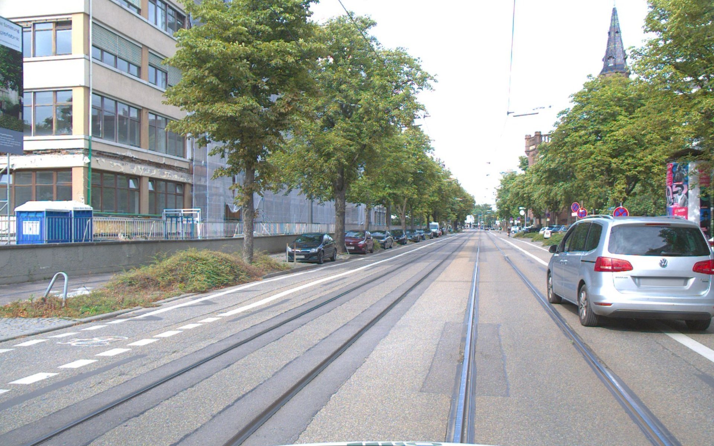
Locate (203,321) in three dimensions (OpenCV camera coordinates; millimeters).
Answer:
(-2760, 1692, 10413)

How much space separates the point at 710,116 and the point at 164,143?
108 ft

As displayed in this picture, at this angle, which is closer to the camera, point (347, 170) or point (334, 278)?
point (334, 278)

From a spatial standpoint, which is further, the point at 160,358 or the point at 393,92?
the point at 393,92

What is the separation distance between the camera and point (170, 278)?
1564cm

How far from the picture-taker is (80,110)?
1291 inches

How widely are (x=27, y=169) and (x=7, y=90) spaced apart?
19134 mm

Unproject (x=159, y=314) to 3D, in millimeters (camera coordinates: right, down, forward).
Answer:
(-4012, 1788, 11844)

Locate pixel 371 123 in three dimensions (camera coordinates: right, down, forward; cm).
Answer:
(45, -471, 3103)

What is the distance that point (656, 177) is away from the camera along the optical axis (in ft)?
116

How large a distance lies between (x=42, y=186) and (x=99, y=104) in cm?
677

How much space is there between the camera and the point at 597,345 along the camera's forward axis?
7804mm

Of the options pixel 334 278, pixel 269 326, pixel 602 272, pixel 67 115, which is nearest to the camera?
pixel 602 272

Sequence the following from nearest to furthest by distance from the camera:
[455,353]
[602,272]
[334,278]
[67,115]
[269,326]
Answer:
1. [455,353]
2. [602,272]
3. [269,326]
4. [334,278]
5. [67,115]

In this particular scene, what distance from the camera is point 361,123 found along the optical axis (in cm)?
3771

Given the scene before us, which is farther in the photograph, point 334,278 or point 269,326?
point 334,278

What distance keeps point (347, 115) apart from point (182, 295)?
848 inches

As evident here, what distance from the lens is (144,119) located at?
127 feet

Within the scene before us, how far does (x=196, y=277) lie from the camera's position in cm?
1604

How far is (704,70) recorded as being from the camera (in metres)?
19.8

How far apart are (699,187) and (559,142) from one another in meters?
16.3

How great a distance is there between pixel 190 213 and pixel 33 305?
26.5 meters

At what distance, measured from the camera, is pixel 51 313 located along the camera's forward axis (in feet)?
37.9
